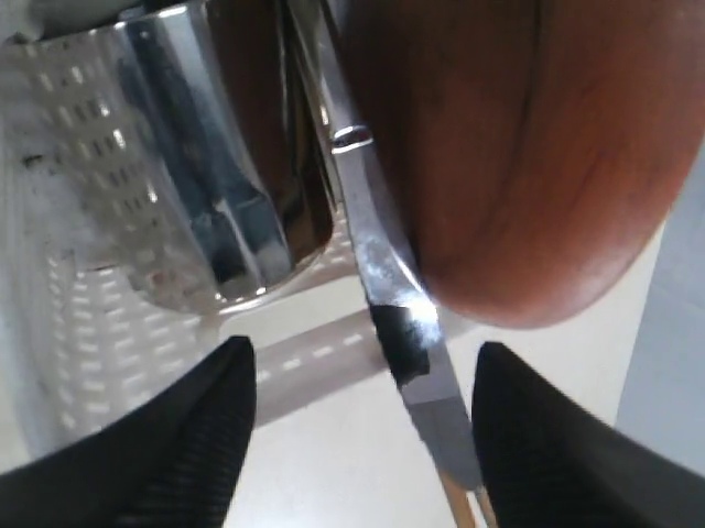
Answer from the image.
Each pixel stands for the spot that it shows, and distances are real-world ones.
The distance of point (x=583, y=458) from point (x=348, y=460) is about 26.0 cm.
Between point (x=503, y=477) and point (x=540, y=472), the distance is 1.9 cm.
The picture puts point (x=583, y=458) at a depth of 7.3 cm.
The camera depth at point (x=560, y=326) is 39.8 cm.
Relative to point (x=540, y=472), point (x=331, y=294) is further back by 17.5 cm.
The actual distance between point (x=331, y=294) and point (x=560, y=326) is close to 21.7 cm.
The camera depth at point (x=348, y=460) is 31.2 cm.
